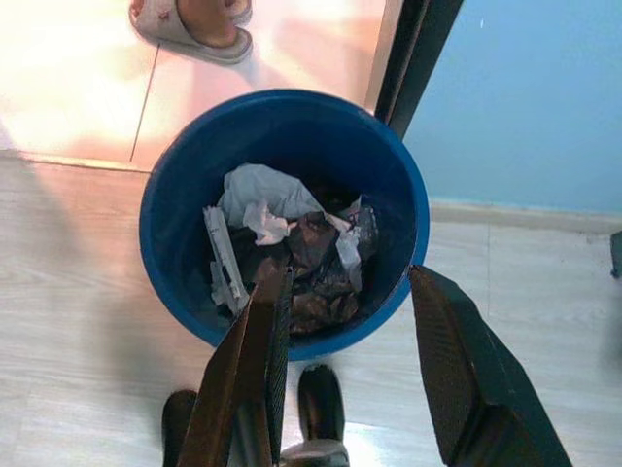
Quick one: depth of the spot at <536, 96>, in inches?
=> 13.9 in
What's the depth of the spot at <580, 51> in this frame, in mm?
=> 298 mm
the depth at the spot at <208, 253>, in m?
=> 0.523 m
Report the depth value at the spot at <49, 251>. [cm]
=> 65.6 cm
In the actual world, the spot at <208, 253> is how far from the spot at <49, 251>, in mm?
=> 330 mm
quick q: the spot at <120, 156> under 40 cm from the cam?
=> no
